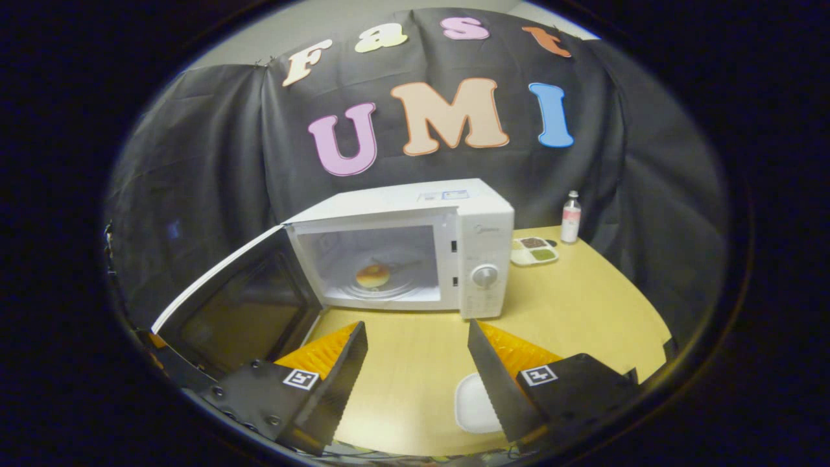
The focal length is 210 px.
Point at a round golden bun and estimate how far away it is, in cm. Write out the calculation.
Location: (373, 276)
Edge pixels: (358, 283), (389, 269)
Size in the image = sqrt((389 - 358)**2 + (283 - 269)**2) = 34 px
Actual size ~ 8.5 cm
Depth = focal length * actual size / size in the image = 210 * 8.5 / 34 = 52.5 cm
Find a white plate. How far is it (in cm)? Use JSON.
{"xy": [468, 390], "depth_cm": 22.7}
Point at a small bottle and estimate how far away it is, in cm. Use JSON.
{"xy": [572, 213], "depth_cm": 51.7}
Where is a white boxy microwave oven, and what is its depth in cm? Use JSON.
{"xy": [399, 247], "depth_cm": 61.9}
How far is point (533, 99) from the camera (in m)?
0.49
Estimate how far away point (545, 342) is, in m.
0.28
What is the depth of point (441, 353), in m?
0.32
